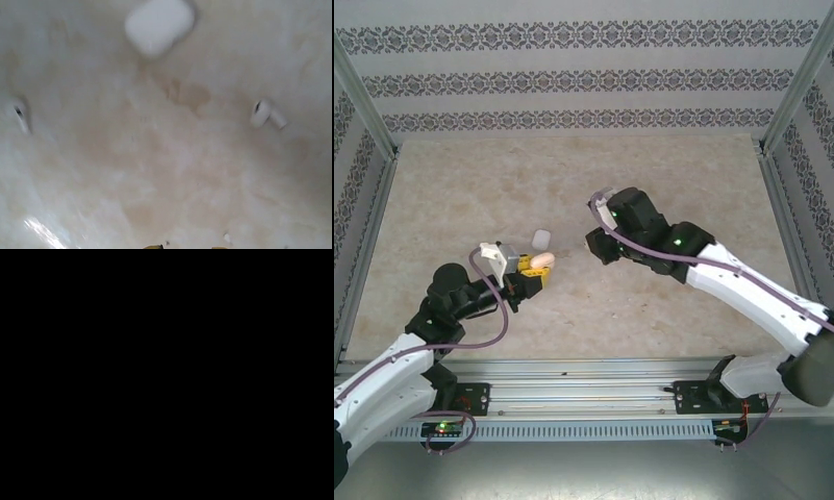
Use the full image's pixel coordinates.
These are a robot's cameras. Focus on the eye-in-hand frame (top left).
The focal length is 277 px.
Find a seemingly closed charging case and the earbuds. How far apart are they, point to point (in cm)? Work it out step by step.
Seemingly closed charging case: pixel (158, 20), depth ≈ 23.8 cm
Earbuds: pixel (267, 114), depth ≈ 23.2 cm
Offset across the image ≈ 12.4 cm
Depth offset = 23.8 - 23.2 = 0.6 cm
Distance = √(offset across the image² + depth offset²) = √(12.4² + 0.6²) = 12.4 cm
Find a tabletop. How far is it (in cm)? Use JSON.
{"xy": [172, 169], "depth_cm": 24.3}
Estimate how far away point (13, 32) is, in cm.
26.8
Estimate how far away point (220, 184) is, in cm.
23.9
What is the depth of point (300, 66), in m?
0.24
